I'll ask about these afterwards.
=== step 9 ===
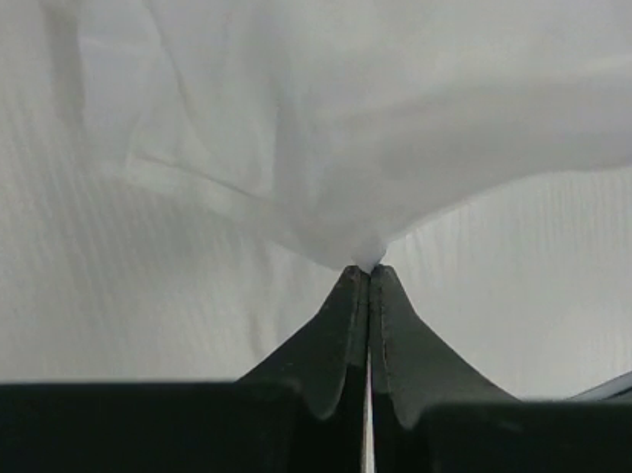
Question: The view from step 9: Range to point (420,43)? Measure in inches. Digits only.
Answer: 7.5

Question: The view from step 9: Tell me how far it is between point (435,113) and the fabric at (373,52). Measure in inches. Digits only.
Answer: 1.2

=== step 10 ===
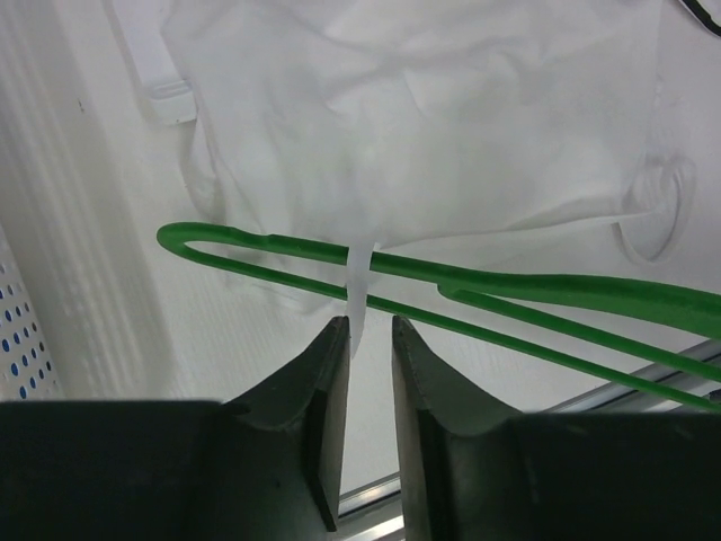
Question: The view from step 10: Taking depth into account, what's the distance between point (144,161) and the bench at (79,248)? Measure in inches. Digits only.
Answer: 2.4

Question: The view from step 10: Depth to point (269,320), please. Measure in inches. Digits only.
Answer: 10.6

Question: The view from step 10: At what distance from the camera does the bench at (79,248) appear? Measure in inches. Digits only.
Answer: 9.7

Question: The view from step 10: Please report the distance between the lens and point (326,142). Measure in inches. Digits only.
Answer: 9.5

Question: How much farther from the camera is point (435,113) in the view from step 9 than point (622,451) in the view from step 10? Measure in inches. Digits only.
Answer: 6.6

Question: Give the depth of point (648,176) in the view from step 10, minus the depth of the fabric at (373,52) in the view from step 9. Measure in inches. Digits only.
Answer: 4.5

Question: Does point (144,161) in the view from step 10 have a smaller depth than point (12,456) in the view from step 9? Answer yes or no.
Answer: no

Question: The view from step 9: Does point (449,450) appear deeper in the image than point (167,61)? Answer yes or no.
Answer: no

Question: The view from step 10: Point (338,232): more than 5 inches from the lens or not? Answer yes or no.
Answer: yes

